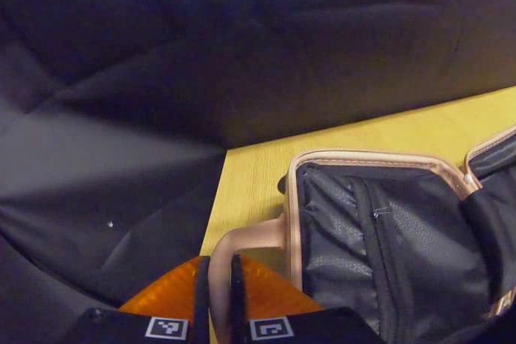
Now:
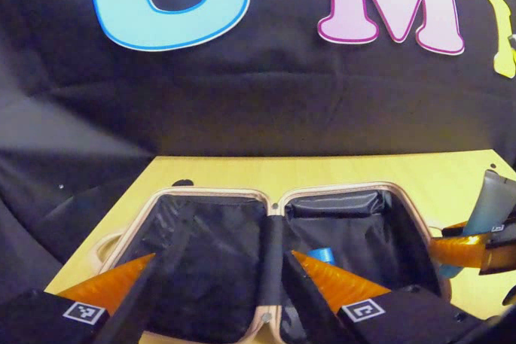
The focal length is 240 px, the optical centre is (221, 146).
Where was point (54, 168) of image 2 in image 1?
[94, 205]
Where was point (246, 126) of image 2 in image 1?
[369, 82]
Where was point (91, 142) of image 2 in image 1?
[133, 154]
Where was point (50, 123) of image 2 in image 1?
[68, 142]
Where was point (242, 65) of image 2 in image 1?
out of view
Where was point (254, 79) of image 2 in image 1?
[381, 13]
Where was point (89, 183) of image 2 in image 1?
[143, 210]
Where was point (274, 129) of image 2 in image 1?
[400, 81]
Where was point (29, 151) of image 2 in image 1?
[49, 191]
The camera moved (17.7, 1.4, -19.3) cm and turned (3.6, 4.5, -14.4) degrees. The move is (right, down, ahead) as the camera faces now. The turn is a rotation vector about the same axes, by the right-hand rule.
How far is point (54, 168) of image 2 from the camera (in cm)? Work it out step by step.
Match in image 1: (94, 205)
Lens distortion: too large to triangulate
Depth ~ 58.1 cm
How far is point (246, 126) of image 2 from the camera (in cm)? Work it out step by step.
Match in image 1: (369, 82)
Lens distortion: too large to triangulate
Depth ~ 54.5 cm
